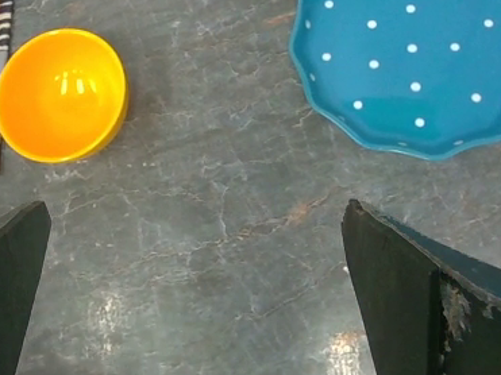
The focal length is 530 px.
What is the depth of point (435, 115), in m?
0.41
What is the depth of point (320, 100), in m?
0.42
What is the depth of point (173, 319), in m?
0.42
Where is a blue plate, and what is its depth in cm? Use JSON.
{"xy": [424, 34], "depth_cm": 42.6}
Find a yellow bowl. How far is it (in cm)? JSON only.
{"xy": [61, 101], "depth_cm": 45.4}
